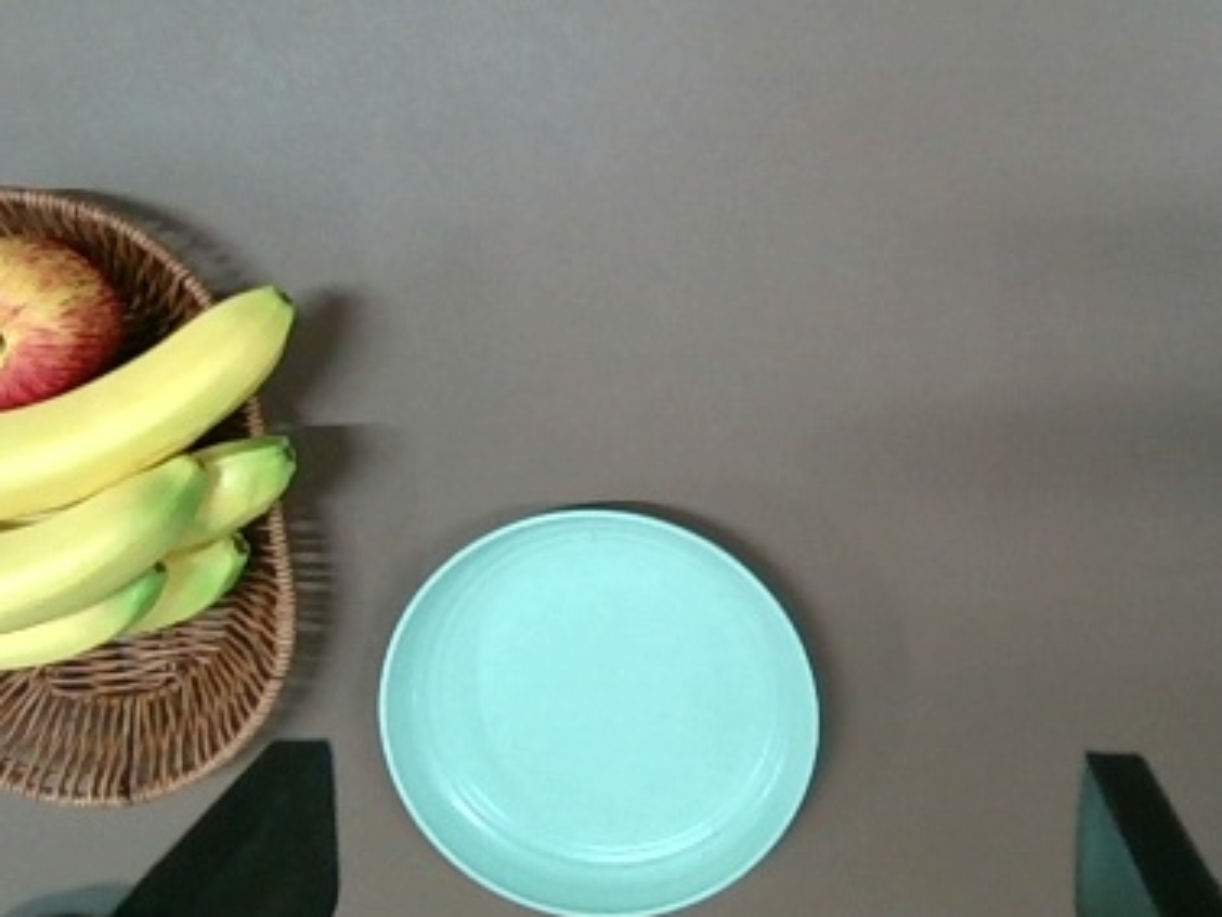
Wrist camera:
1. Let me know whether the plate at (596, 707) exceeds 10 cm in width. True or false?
true
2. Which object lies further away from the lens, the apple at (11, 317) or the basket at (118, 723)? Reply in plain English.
For the apple at (11, 317) versus the basket at (118, 723), the deeper object is the basket.
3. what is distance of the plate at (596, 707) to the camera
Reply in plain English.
The distance between the lens and the plate at (596, 707) is 59 cm.
